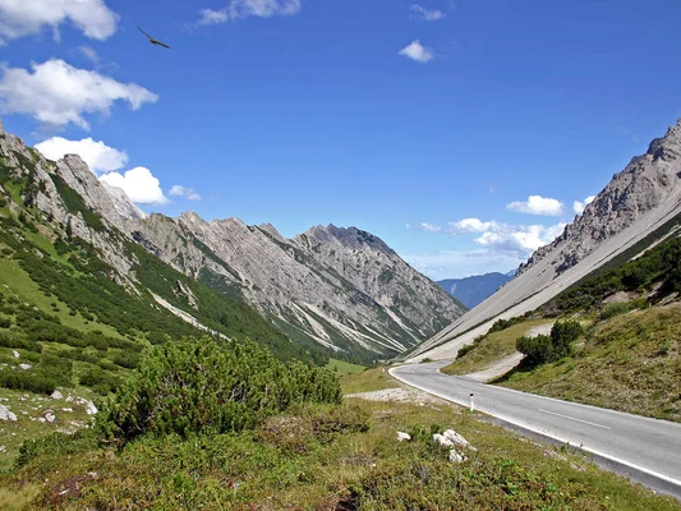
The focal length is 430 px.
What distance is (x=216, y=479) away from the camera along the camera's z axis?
27.6 ft

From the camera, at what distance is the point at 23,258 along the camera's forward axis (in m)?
53.6

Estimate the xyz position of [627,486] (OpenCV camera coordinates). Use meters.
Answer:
(6.20, 4.97, 9.08)

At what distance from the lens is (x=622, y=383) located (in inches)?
832

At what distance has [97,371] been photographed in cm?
2602

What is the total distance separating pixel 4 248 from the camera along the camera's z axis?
52.5 meters

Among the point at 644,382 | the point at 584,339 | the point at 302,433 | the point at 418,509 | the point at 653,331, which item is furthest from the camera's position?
the point at 584,339

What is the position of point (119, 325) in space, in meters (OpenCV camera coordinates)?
(-25.85, 8.17, 51.47)

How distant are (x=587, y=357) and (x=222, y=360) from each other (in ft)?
83.7

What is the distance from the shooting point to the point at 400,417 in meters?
16.5

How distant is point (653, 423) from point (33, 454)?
66.9ft

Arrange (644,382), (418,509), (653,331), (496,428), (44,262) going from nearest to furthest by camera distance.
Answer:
(418,509) < (496,428) < (644,382) < (653,331) < (44,262)

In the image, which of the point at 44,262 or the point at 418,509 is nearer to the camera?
the point at 418,509

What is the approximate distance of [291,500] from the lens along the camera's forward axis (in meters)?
7.98

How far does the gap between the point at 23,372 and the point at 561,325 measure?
36.5 meters

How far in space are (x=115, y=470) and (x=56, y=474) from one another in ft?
4.48

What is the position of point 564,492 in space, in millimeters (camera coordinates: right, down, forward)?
(3831, 4058, 7249)

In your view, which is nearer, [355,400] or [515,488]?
[515,488]

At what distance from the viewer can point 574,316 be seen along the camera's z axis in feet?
180

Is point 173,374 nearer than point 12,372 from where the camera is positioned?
Yes

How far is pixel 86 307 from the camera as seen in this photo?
171ft

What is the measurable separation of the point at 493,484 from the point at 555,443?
8018 millimetres

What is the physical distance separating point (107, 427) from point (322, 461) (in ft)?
18.7
